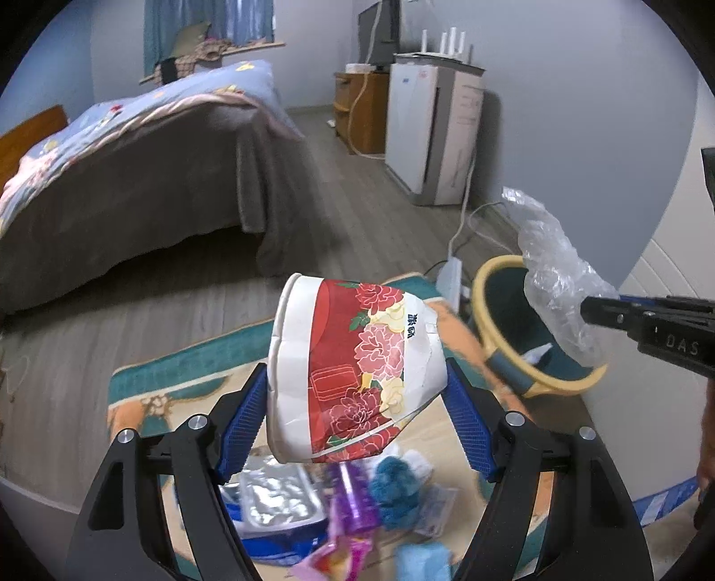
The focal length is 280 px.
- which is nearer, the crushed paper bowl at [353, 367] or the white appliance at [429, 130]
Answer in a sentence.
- In the comparison between the crushed paper bowl at [353, 367] and the white appliance at [429, 130], the closer to the camera is the crushed paper bowl.
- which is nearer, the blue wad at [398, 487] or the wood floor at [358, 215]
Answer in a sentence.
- In the comparison between the blue wad at [398, 487] and the wood floor at [358, 215], the closer to the camera is the blue wad.
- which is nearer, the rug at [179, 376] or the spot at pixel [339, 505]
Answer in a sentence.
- In the comparison between the rug at [179, 376] and the spot at pixel [339, 505], the closer to the camera is the spot at pixel [339, 505].
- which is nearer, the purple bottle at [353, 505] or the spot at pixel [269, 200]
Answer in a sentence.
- In the comparison between the purple bottle at [353, 505] and the spot at pixel [269, 200], the closer to the camera is the purple bottle at [353, 505].
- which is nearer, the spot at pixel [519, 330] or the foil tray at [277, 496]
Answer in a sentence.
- In the comparison between the spot at pixel [519, 330] and the foil tray at [277, 496], the closer to the camera is the foil tray at [277, 496].
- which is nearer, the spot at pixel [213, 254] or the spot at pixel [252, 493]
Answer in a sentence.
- In the comparison between the spot at pixel [213, 254] and the spot at pixel [252, 493], the closer to the camera is the spot at pixel [252, 493].
